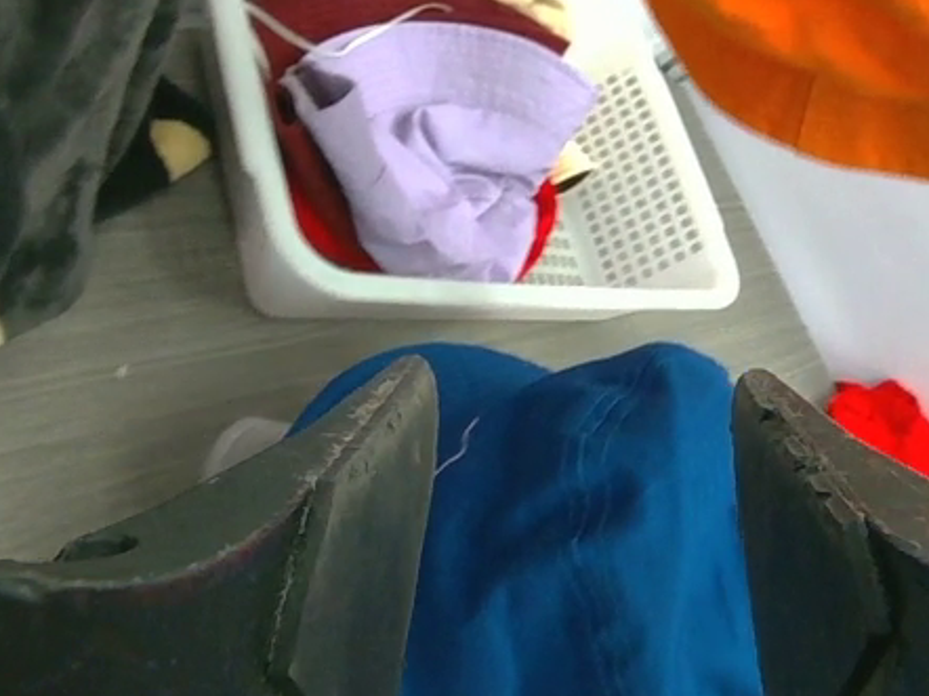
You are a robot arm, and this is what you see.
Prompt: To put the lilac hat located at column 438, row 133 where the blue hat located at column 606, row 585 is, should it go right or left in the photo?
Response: Right.

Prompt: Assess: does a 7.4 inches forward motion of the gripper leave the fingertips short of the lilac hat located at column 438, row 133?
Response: Yes.

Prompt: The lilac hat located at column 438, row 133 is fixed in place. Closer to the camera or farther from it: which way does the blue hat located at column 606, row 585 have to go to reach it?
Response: Farther.

